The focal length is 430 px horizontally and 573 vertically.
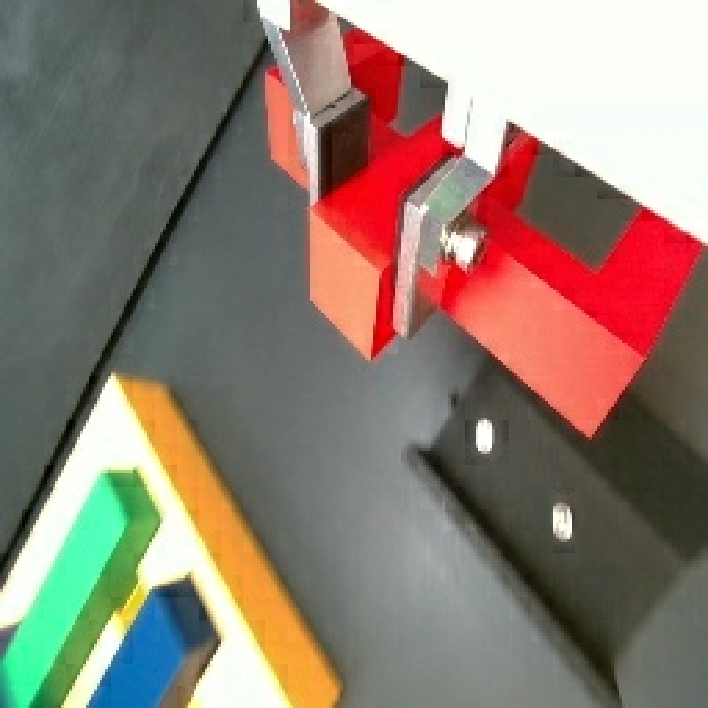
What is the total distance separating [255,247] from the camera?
350mm

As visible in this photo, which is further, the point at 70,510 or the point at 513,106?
the point at 70,510

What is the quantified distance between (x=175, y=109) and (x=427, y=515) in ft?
1.040

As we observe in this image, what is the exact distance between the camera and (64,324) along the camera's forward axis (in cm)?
38.9

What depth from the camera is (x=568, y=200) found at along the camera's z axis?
25.2 centimetres

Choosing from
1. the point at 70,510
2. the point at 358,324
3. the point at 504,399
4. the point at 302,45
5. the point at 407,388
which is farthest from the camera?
the point at 70,510

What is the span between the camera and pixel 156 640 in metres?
0.239

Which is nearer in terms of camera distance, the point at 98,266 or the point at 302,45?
the point at 302,45

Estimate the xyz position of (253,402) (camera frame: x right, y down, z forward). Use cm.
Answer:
(-7.1, 2.6, 33.2)

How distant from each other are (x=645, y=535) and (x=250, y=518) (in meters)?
0.244

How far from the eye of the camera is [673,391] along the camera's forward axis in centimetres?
21.8

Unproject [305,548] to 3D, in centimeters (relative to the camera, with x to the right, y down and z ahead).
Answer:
(-2.7, 9.9, 29.6)

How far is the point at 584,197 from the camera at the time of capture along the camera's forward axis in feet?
0.814

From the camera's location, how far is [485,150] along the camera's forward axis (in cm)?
9.8

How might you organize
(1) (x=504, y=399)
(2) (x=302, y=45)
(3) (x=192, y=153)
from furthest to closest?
(3) (x=192, y=153) > (1) (x=504, y=399) > (2) (x=302, y=45)

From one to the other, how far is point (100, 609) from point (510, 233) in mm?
302

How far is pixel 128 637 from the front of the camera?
248 millimetres

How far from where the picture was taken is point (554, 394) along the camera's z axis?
0.460 feet

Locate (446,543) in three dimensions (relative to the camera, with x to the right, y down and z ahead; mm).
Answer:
(60, 83, 257)

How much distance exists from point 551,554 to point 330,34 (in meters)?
0.212

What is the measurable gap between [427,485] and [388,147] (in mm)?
123

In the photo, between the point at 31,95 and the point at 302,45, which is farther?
the point at 31,95

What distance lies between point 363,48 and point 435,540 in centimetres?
20.6
